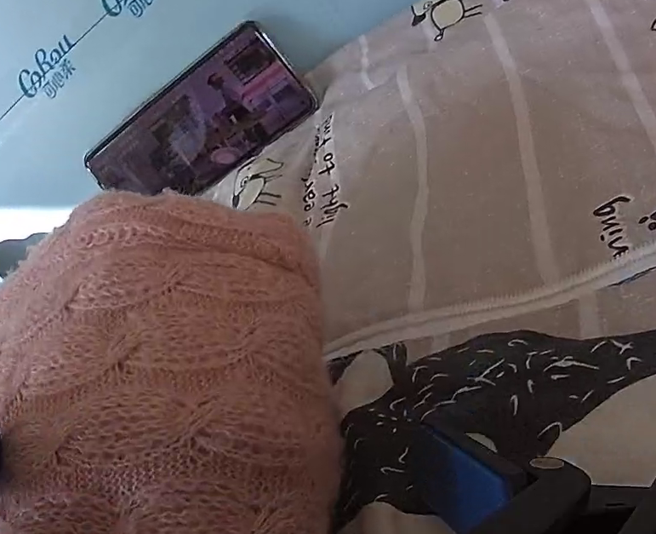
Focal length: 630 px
<question>Guess how far the sheet at x=605, y=114 is from the lens. Use millimetres.</question>
<answer>The camera sees the sheet at x=605, y=114 at a depth of 203 millimeters.</answer>
<question>distance from the sheet at x=605, y=114 to the spot at x=50, y=53 (millimetres)?</question>
<answer>A straight line from the sheet at x=605, y=114 to the spot at x=50, y=53 would be 351 millimeters long.</answer>
<question>Estimate the true distance between the spot at x=610, y=10 and the spot at x=113, y=187. Use millimetres.</question>
<answer>As the crow flies, the spot at x=610, y=10 to the spot at x=113, y=187 is 341 millimeters.</answer>
<question>From where the camera stands, is the spot at x=38, y=1 or the spot at x=635, y=249 closer?</question>
<answer>Looking at the spot at x=38, y=1 and the spot at x=635, y=249, what sits nearer the lens is the spot at x=635, y=249.</answer>
<question>From where the camera is, is the spot at x=152, y=167 the more distant one compared to the spot at x=610, y=10?</question>
<answer>yep</answer>
<question>Could you check which is nearer to the camera, the spot at x=512, y=293 or the spot at x=113, y=187?</question>
<answer>Between the spot at x=512, y=293 and the spot at x=113, y=187, the one that comes first in depth is the spot at x=512, y=293.</answer>
